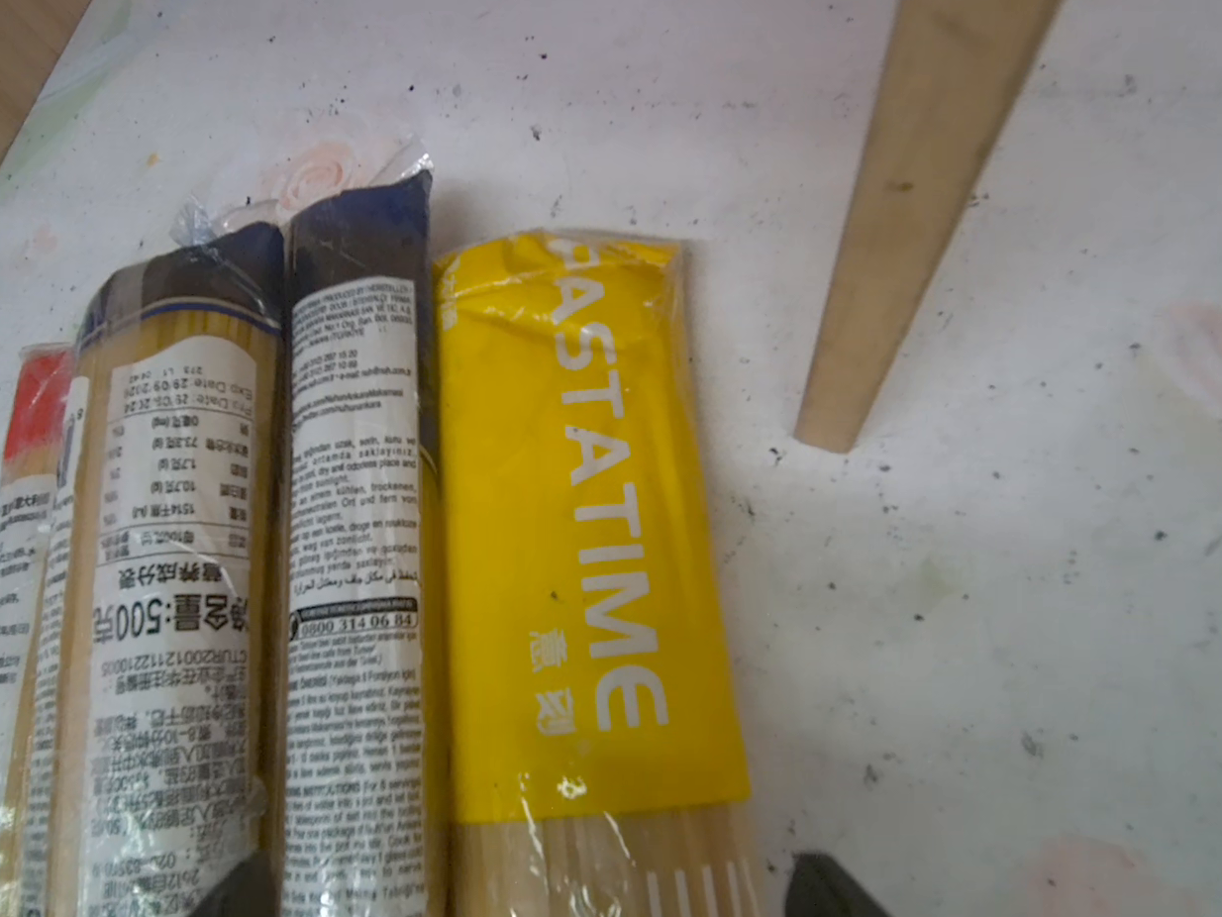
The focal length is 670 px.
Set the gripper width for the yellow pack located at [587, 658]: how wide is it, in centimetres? 6.5 centimeters, roughly.
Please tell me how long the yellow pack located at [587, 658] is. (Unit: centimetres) Approximately 13.9 centimeters.
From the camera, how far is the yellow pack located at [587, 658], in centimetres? About 14.9 centimeters from the camera.
